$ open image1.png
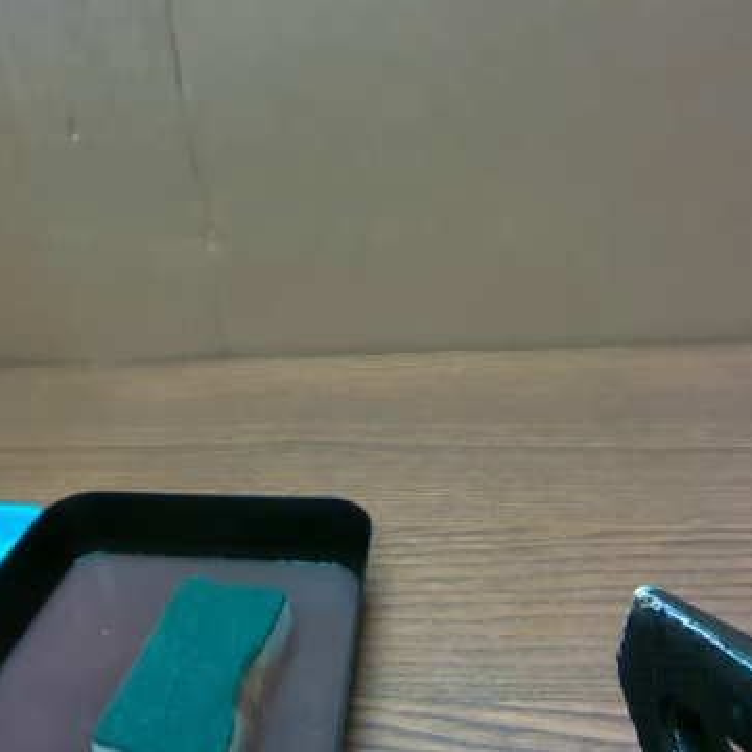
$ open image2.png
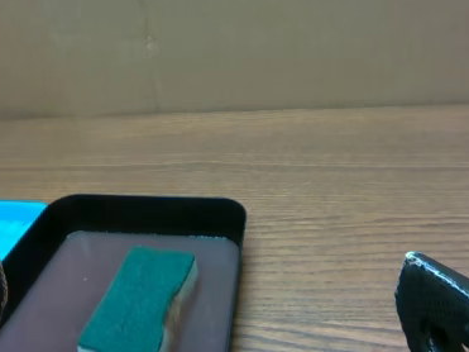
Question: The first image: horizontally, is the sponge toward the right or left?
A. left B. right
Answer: A

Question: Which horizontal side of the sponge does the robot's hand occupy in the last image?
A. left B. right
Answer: B

